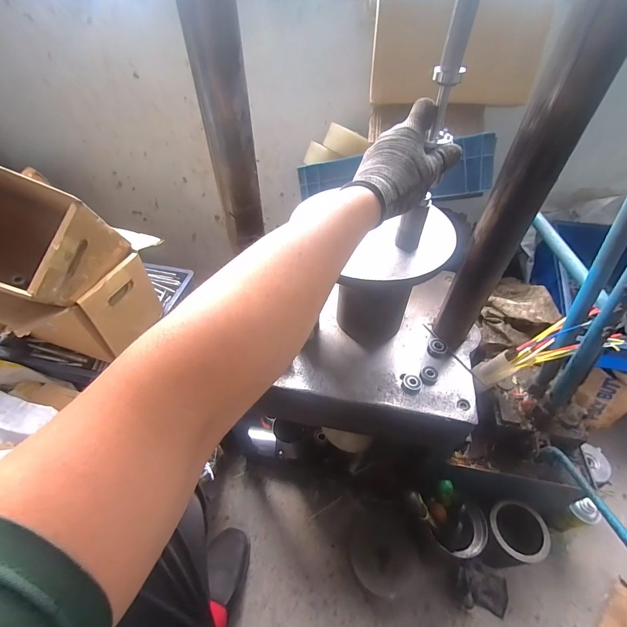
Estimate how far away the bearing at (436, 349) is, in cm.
60.3
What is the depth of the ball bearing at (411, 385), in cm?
55.1
